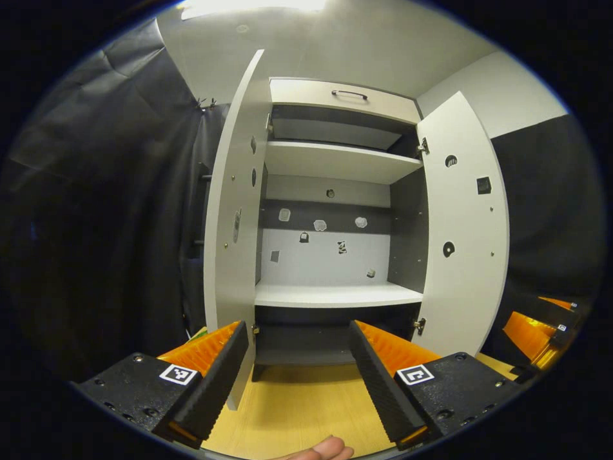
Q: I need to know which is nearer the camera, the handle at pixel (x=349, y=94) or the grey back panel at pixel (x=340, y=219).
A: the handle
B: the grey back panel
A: A: the handle
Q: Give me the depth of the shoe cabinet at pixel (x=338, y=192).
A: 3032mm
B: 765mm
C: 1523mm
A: B: 765mm
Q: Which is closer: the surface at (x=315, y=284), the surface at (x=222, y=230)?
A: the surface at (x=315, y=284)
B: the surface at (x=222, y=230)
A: B: the surface at (x=222, y=230)
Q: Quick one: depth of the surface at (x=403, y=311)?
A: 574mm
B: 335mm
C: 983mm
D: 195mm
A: A: 574mm
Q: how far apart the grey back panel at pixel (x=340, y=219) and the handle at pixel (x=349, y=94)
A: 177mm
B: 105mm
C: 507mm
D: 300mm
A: C: 507mm
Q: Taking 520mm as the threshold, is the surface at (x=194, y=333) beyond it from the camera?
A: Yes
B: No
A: A: Yes
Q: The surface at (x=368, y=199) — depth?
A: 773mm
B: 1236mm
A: A: 773mm
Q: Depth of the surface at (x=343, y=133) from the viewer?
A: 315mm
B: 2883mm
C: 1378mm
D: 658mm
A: D: 658mm
